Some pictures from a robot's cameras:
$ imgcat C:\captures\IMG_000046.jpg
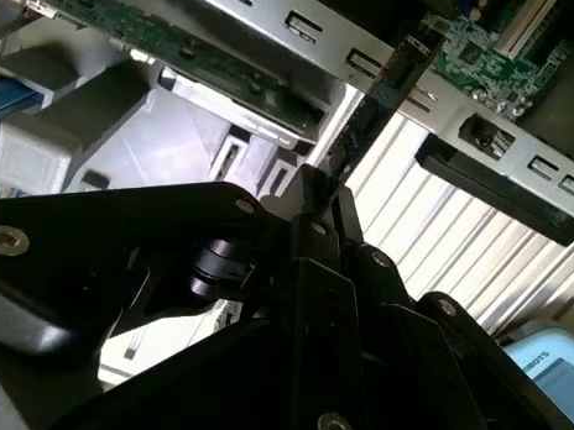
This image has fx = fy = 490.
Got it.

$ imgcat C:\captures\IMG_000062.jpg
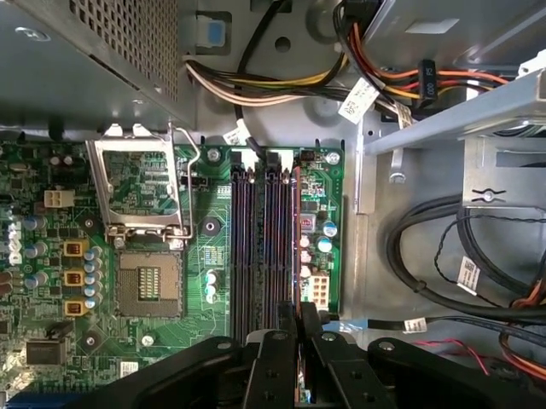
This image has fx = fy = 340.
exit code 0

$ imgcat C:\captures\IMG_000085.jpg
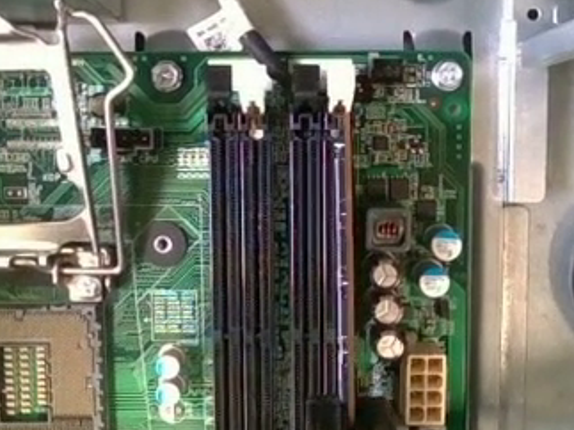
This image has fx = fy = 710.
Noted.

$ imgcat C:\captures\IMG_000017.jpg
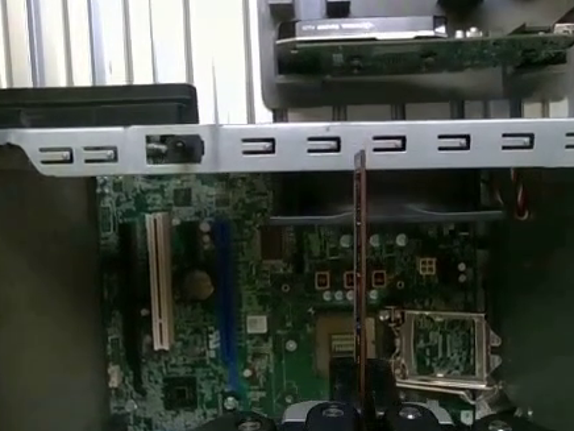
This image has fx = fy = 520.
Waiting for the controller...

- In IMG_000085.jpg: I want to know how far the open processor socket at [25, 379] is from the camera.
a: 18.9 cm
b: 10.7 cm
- a
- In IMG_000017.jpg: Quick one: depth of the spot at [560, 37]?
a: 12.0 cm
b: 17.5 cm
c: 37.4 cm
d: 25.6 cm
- d
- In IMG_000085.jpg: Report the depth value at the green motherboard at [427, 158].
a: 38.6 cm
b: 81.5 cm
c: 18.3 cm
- c
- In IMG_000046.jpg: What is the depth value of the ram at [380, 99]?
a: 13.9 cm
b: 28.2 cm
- a
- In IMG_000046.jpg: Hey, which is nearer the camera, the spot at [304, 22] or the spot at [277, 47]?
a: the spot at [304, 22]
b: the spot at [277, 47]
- a
